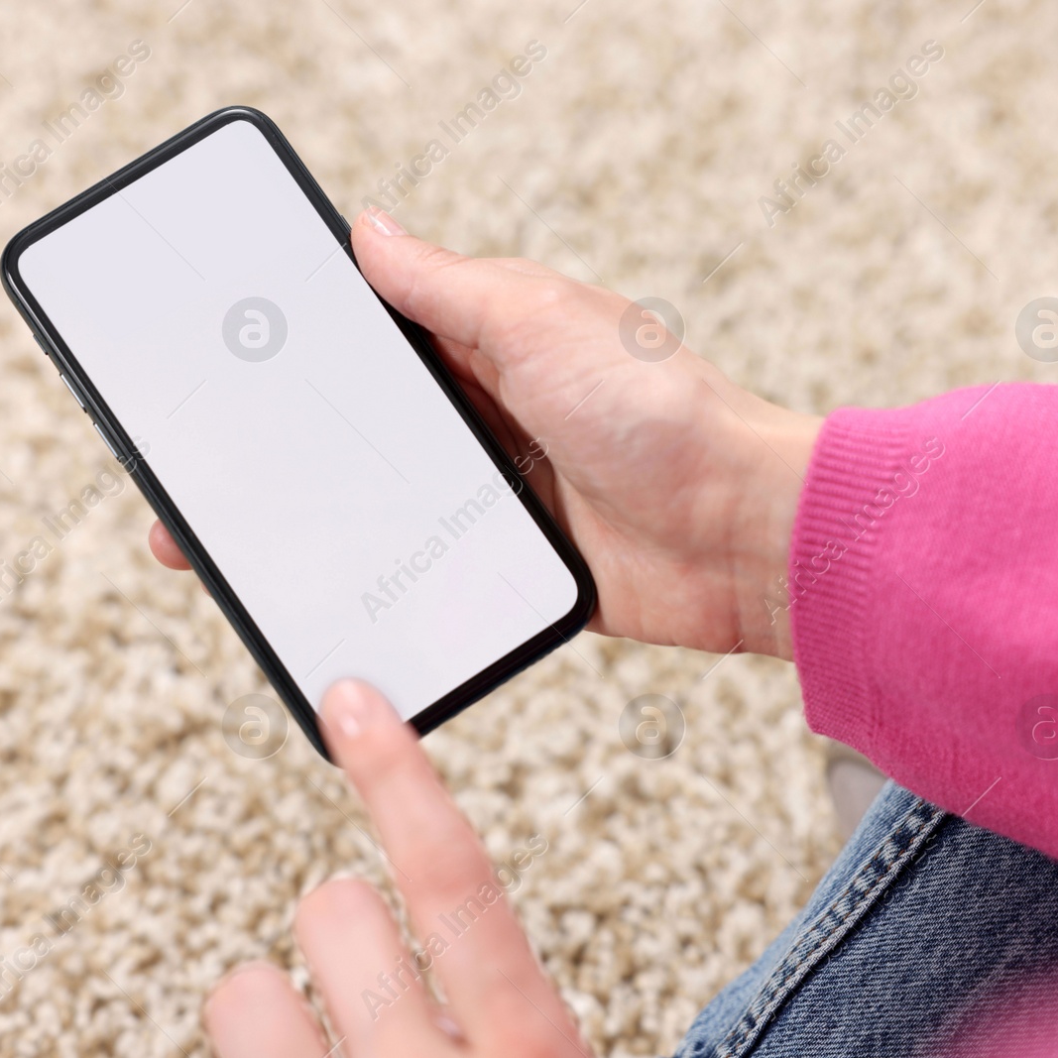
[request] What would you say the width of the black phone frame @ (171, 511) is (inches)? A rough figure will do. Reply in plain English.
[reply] Around 3 inches, I'd say.
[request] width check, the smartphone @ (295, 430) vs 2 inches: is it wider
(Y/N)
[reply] Y
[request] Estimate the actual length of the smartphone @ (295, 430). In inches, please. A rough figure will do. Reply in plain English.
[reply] Maybe 6 inches.
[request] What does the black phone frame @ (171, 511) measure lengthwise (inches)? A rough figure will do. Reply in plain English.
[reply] around 6 inches
